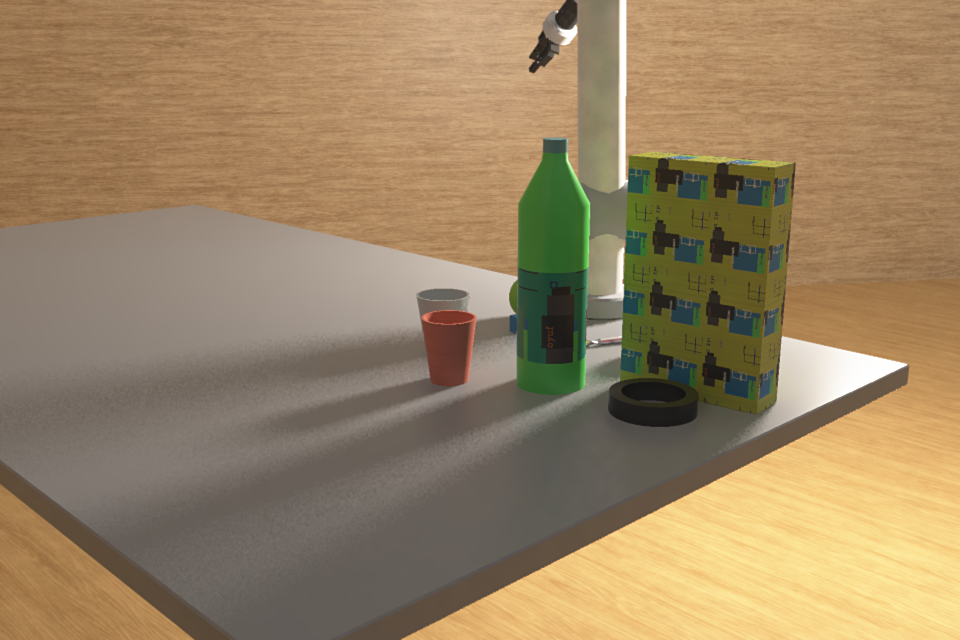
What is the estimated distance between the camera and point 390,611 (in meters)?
0.806

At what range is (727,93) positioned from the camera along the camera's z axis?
478.8 cm

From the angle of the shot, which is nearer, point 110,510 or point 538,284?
point 110,510

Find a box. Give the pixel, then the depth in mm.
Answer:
[707,274], 1226 mm

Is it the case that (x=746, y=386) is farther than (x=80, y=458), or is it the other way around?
(x=746, y=386)

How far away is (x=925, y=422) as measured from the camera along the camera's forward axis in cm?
329.4

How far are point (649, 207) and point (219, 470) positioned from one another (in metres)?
0.586

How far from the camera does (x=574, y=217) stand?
1239 millimetres

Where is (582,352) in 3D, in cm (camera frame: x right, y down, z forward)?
(12.8, 4.1, 130.0)

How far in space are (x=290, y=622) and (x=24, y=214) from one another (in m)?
4.065

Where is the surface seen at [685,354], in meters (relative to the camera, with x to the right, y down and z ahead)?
(0.250, 0.042, 1.267)

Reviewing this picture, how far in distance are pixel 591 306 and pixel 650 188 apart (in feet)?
1.310

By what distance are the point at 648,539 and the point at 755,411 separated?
1.374 metres

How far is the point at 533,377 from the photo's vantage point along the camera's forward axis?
4.244 ft

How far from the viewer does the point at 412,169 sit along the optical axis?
4.623m

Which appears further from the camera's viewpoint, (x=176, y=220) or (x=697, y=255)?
(x=176, y=220)

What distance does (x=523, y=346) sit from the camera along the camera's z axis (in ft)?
4.249

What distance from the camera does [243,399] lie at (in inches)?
50.18
